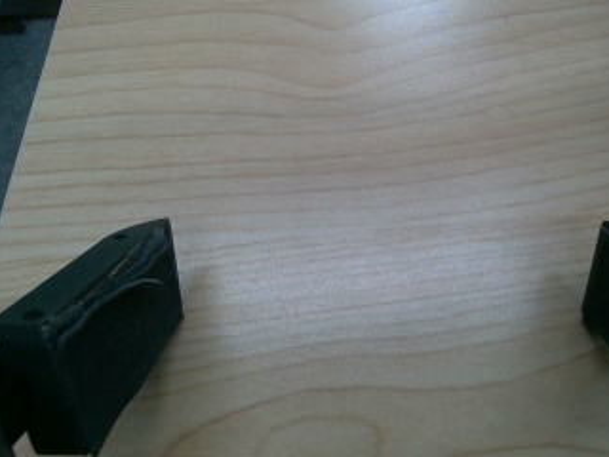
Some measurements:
Input: Estimate the true distance between pixel (54, 229) and pixel (187, 88). In centimetres, please.
Output: 5 centimeters
Input: Estimate the true distance between pixel (550, 71) and pixel (221, 400). In centimetres, please.
Output: 13 centimeters
Input: Estimate the true distance between pixel (40, 355) and pixel (499, 372). In centimetres, please.
Output: 8 centimeters
Input: how far away is pixel (499, 372) from the camera in this shot
In centimetres, please.
Output: 9 centimeters
Input: how far away is pixel (40, 355) from the camera in this shot
In centimetres, please.
Output: 6 centimeters
Input: Depth reading at pixel (432, 115), in centimetres?
Output: 12 centimeters
Input: How far into the scene is pixel (54, 229), counting from the camera, in centimetres?
Output: 11 centimeters
Input: Tell me by how much pixel (550, 71) is farther from the camera than pixel (221, 400). In centimetres, please.
Output: 3 centimeters
